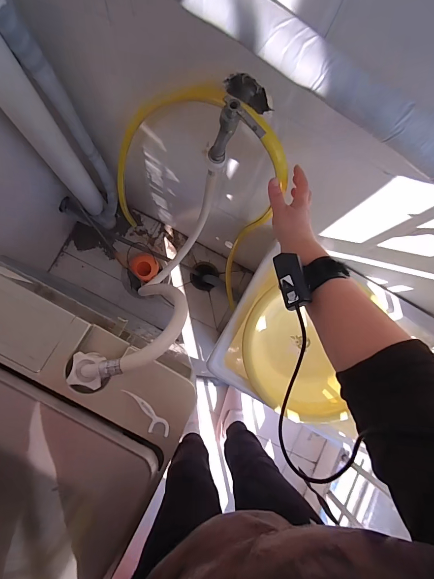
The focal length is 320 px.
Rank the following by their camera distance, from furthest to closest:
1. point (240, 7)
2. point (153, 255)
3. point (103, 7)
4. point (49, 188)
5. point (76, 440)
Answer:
point (153, 255) > point (49, 188) > point (103, 7) > point (76, 440) > point (240, 7)

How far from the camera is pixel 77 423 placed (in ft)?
1.172

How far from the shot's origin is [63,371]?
36.7cm

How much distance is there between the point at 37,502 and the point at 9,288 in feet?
0.761

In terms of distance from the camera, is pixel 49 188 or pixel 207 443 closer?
pixel 49 188

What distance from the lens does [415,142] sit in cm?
33.1

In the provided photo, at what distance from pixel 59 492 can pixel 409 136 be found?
1.697 ft

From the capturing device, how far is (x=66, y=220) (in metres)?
1.222

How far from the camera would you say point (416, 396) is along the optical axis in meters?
0.275

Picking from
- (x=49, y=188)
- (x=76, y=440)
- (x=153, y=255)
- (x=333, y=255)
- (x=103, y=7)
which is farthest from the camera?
(x=153, y=255)

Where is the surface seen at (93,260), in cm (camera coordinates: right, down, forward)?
(-50.1, -11.8, 130.0)

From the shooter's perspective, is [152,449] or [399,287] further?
[399,287]

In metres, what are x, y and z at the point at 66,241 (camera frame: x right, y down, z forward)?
(-0.601, -0.189, 1.279)

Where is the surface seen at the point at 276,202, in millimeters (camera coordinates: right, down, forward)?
(89, -130, 481)

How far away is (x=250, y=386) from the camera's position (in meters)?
0.837

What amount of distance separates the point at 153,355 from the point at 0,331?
177mm

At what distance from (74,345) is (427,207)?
0.561m

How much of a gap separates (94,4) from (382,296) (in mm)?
834

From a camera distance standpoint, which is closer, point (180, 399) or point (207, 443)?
point (180, 399)

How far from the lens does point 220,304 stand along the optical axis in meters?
1.336

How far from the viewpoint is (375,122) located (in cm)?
32.4

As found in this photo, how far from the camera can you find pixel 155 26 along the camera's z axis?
460 millimetres

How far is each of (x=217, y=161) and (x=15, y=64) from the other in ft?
1.307
